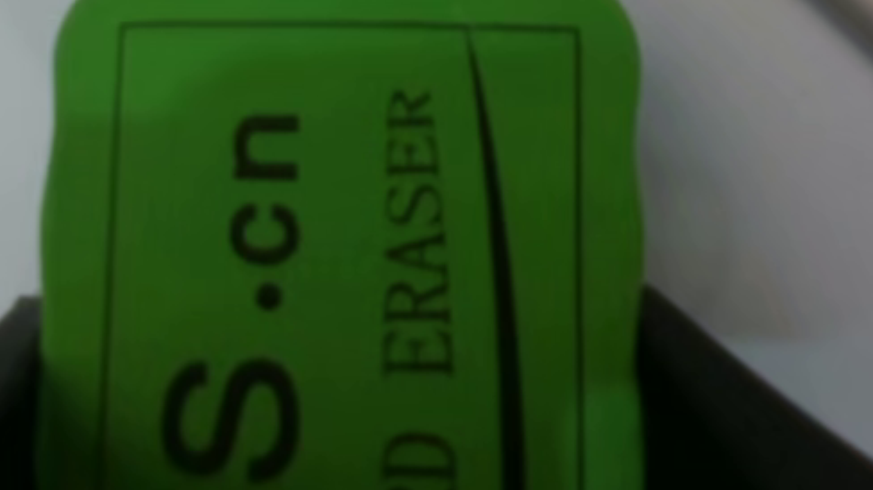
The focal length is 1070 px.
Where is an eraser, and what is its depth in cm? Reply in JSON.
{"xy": [342, 240], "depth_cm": 9.1}
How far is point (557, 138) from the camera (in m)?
0.09
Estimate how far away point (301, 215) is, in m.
0.09
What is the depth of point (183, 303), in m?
0.09
